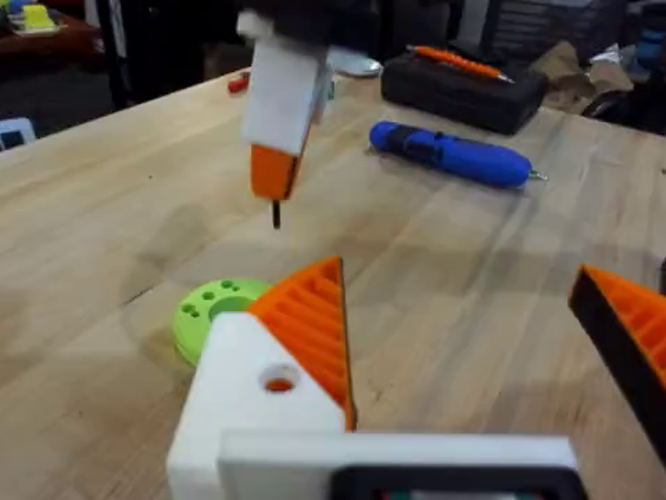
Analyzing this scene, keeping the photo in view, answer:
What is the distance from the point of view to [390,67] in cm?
80.6

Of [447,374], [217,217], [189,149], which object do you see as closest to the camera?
[447,374]

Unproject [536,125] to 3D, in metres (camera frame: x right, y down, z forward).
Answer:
(0.325, -0.198, 0.803)

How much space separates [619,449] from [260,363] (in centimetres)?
29.4

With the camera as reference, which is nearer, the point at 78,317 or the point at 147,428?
the point at 147,428

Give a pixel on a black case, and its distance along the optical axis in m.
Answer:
(465, 95), 0.755 m

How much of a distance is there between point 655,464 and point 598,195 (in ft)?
1.27

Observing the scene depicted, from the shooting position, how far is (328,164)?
25.04 inches

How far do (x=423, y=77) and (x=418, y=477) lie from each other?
2.465ft

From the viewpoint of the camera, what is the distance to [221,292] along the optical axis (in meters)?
0.40

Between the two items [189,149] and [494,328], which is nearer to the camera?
[494,328]

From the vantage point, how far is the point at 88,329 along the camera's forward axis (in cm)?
38.3

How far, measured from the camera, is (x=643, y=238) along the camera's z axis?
1.814 ft

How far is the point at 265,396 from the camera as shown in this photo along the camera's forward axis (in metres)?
0.14

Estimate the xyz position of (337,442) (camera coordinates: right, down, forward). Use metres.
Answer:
(0.001, 0.045, 0.119)

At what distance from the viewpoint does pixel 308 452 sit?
4.66 inches

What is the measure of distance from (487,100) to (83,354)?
2.055ft

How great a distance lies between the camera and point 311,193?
574 mm
